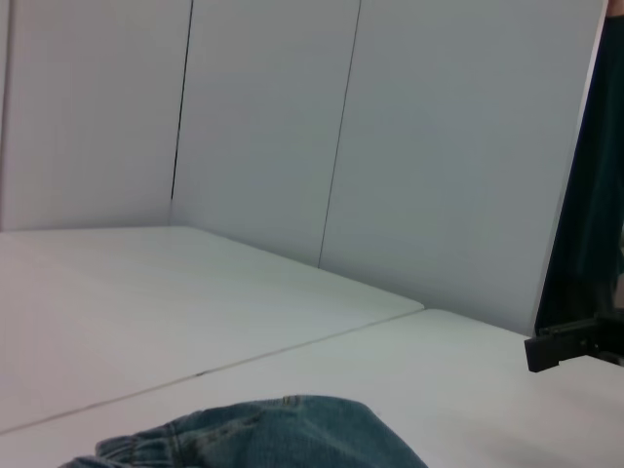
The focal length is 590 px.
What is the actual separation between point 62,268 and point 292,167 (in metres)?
0.455

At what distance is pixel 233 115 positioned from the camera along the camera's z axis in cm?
117.9

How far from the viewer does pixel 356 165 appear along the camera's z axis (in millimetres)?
1026

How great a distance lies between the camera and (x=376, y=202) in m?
1.001

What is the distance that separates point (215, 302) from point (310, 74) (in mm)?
509

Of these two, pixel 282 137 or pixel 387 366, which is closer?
pixel 387 366

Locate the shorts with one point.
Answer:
[264, 433]

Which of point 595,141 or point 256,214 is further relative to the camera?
point 256,214

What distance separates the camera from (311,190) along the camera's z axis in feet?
3.550

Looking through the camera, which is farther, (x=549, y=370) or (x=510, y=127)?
(x=510, y=127)

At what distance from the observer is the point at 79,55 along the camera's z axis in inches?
40.08

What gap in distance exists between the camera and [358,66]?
1024mm

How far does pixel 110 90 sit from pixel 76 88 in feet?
0.224

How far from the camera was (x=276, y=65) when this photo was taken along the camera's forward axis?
44.09 inches

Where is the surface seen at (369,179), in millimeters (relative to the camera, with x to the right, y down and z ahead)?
(108, -97, 1011)

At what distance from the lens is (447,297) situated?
920 mm

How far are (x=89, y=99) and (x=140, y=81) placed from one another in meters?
0.117

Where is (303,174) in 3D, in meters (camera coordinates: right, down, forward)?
(-0.004, -0.116, 1.092)
